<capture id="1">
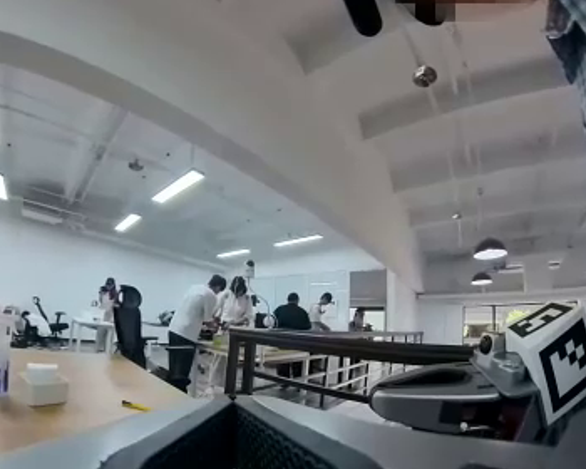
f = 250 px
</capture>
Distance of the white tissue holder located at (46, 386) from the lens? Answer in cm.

40

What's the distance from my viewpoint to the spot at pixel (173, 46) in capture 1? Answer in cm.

127

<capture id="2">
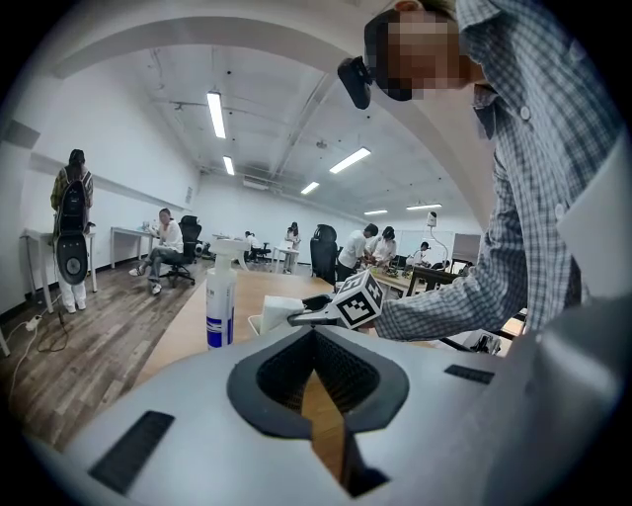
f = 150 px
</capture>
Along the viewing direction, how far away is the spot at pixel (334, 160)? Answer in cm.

390

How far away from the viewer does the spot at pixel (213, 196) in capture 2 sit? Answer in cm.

454

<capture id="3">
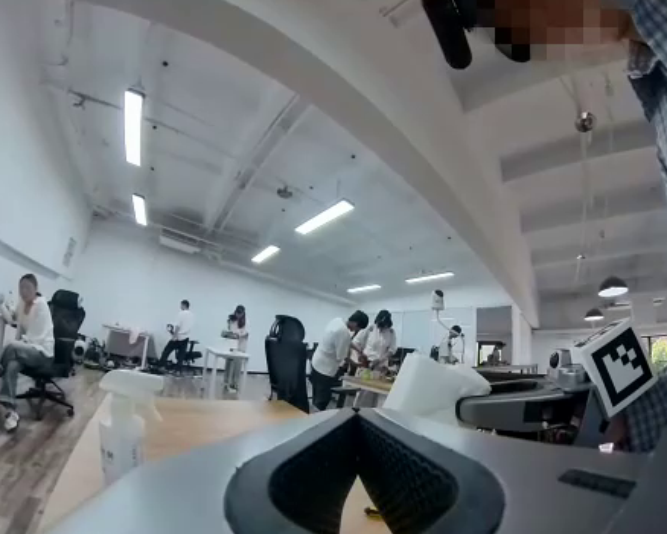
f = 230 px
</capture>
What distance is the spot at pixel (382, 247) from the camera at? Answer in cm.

545

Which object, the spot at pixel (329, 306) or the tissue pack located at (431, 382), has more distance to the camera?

spot at pixel (329, 306)

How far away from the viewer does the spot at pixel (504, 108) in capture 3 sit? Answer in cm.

199

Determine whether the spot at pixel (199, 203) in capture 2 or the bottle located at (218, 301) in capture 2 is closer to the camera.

bottle located at (218, 301) in capture 2

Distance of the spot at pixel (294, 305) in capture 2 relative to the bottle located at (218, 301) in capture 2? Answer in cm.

16

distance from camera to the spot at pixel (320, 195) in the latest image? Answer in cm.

404

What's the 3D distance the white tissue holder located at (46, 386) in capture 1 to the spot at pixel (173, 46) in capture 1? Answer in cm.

181

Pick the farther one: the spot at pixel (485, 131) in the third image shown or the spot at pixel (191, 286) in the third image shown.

spot at pixel (191, 286) in the third image shown

